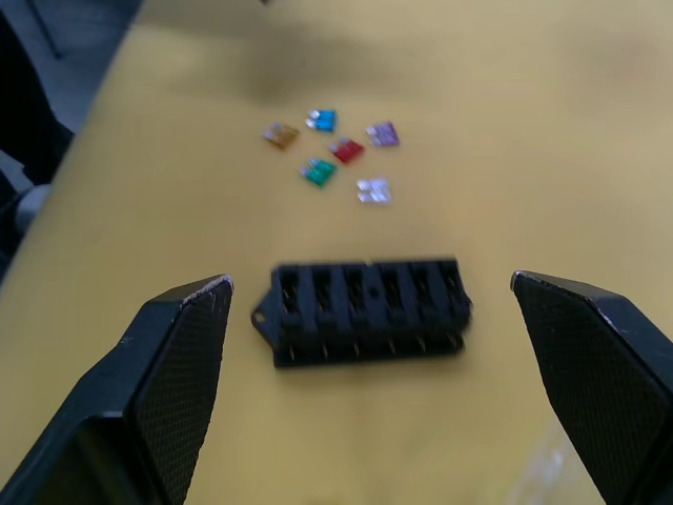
Pixel (635, 466) lies at roughly 6.3 centimeters from the camera.
The vector from pixel (310, 118) to pixel (340, 174) has a length of 5.1 centimeters.
The distance from pixel (166, 358) to pixel (179, 473) is 2.1 centimeters.
